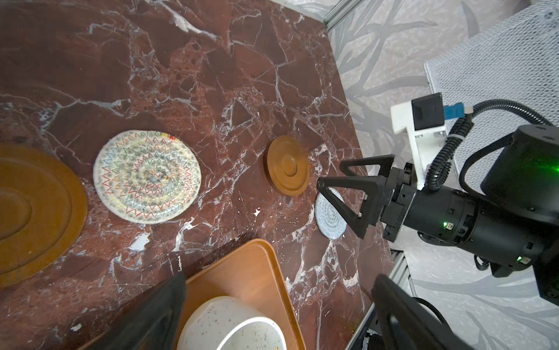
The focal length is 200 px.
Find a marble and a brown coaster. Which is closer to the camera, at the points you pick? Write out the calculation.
Marble: pixel (220, 73), depth ≈ 32.3 cm
Brown coaster: pixel (286, 162), depth ≈ 37.4 cm
Depths: 32.3 < 37.4
Closer: marble
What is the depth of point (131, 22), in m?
0.25
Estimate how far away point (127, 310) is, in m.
0.20
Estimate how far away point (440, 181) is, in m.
0.21
